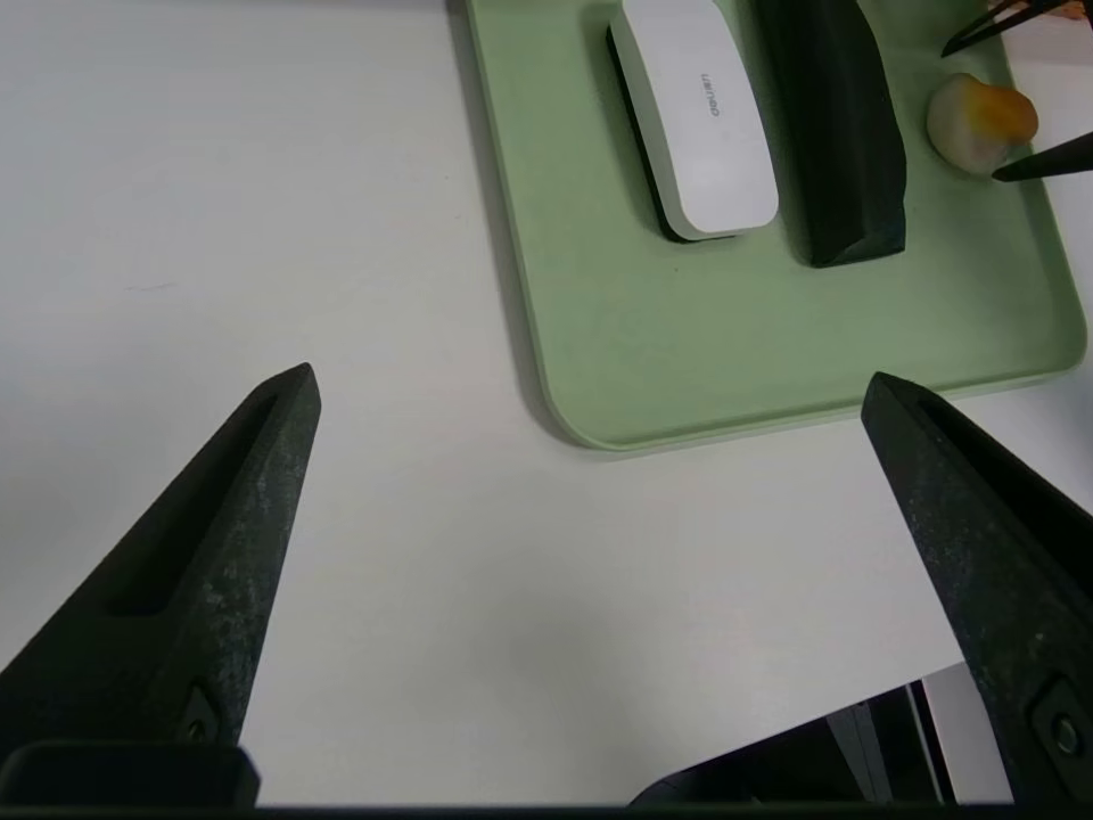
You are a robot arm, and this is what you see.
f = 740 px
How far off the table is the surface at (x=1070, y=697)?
Approximately 24.3 centimeters.

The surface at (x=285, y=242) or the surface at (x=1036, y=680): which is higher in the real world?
The surface at (x=1036, y=680).

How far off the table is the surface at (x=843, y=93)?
Approximately 3.9 centimeters.

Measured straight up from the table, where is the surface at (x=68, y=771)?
Approximately 22.6 centimeters.

